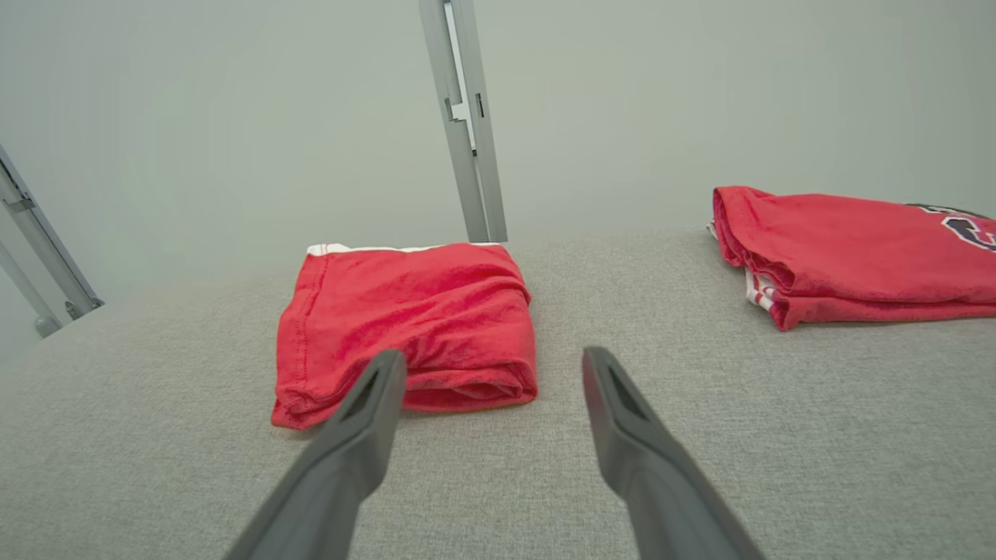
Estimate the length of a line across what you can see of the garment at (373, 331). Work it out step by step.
Actual size: about 16.3 cm
Edge pixels: (277, 340), (529, 317)
Size in the image = sqrt((529 - 277)^2 + (340 - 317)^2) = 253 px
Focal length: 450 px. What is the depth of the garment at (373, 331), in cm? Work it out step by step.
Distance from the camera = focal length * actual size / size in the image = 450 * 16.3 / 253 = 29.0 cm
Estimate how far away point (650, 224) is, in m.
0.781
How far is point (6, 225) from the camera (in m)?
0.970
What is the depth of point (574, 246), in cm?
46.8
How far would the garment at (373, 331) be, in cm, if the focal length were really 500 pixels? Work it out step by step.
Distance from the camera = focal length * actual size / size in the image = 500 * 16.3 / 253 = 32.2 cm
